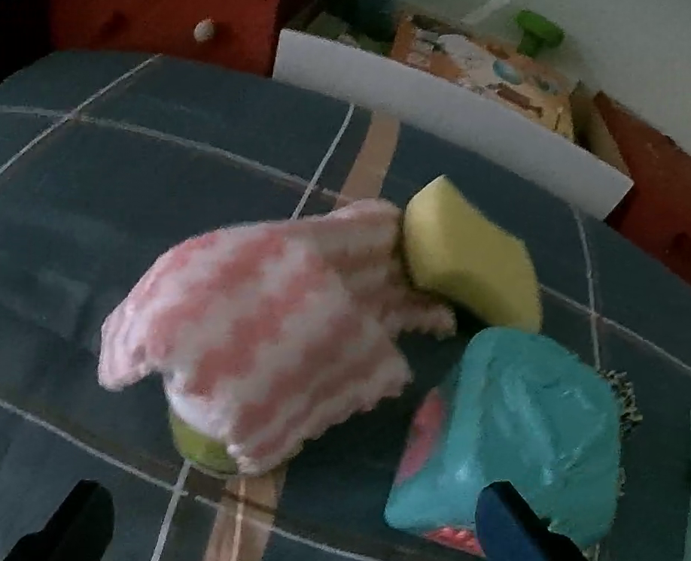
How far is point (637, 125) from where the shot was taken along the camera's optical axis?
1.915 feet

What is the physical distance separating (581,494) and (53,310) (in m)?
0.26

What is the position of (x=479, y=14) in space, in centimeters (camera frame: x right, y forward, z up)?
(21.5, 61.4, 41.9)

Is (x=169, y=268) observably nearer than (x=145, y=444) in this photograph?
Yes

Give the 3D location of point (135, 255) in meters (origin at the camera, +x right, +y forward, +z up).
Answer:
(-0.116, 0.239, 0.017)

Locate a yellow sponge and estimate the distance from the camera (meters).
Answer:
[471,262], 0.235 meters

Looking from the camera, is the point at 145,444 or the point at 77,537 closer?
the point at 77,537

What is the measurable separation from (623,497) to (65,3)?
2.293 feet

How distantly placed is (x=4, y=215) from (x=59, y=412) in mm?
138

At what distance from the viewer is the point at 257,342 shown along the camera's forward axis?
0.12 meters

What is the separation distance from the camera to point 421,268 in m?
0.23

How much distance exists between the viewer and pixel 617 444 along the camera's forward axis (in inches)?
6.15

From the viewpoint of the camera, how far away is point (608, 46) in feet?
1.91

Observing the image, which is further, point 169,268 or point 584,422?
point 584,422

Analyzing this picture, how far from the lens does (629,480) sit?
243 millimetres

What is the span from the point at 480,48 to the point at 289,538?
1.864 ft

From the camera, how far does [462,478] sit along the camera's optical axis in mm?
135

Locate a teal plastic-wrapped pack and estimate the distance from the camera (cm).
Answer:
(512, 435), 14.4 cm

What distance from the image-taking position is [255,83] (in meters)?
0.39

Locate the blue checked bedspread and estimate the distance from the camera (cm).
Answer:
[8, 262], 21.0 cm

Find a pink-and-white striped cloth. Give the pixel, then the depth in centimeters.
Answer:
(264, 330), 11.9 centimeters
